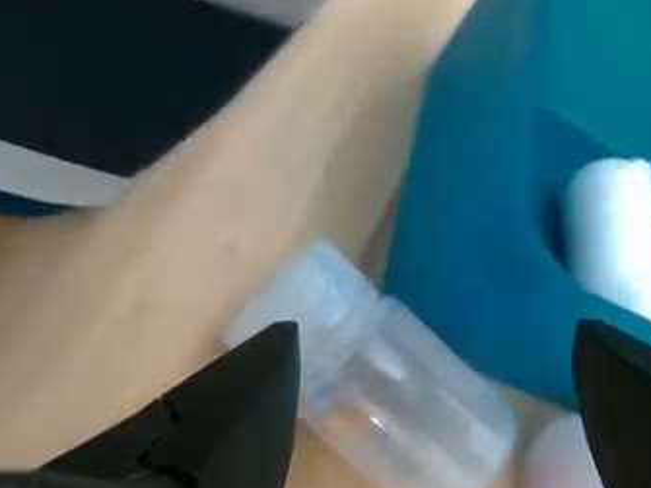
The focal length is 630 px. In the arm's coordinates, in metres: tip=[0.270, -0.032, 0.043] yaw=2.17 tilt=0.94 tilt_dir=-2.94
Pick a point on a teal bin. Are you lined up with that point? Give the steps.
Teal bin: at (609, 61)
Spot straight below the gripper: (330, 409)
Error right in the picture ≈ 0.090 m
Error up in the picture ≈ 0.124 m
Picture right, in the arm's axes = (cos(yaw), sin(yaw)) = (cos(2.17), sin(2.17)) = (-0.564, 0.826)
Picture up, in the arm's axes = (-sin(yaw), cos(yaw)) = (-0.826, -0.564)
Move = error right × picture right + error up × picture up = 0.090 × (-0.564, 0.826) + 0.124 × (-0.826, -0.564) = (-0.153, 0.004) m
Target = tip + move = (0.270, -0.032) + (-0.153, 0.004) = (0.117, -0.028) m
Distance to move = √((-0.153)² + 0.004²) = 0.153 m
Lined up (within 0.02 m)? 0.153 ≥ 0.02, so no
